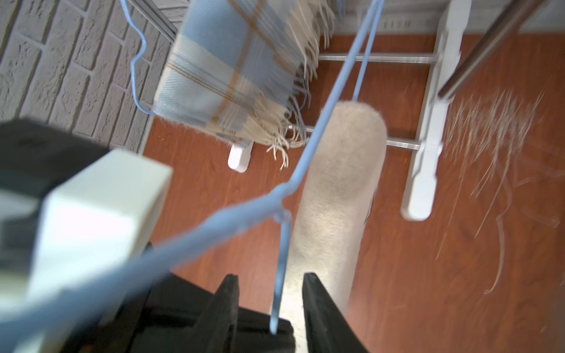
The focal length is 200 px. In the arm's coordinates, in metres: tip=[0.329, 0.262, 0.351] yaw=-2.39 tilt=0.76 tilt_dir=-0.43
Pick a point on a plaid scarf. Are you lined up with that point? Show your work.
Plaid scarf: pixel (229, 70)
Spot straight below the gripper: (330, 237)
Offset right in the picture ≈ -0.102 m
Offset up in the picture ≈ 0.216 m
Picture right, in the arm's axes = (cos(yaw), sin(yaw)) = (cos(-2.39), sin(-2.39)) = (-0.731, -0.683)
Picture up, in the arm's axes = (-sin(yaw), cos(yaw)) = (0.683, -0.731)
Move = offset right · picture right + offset up · picture up = -0.102 · (-0.731, -0.683) + 0.216 · (0.683, -0.731) = (0.222, -0.088) m
Goal = tip + move = (0.329, 0.262) + (0.222, -0.088) = (0.551, 0.174) m
Distance to move = √(0.222² + (-0.088)²) = 0.239 m
Lined up (within 0.02 m)? 0.239 ≥ 0.02, so no
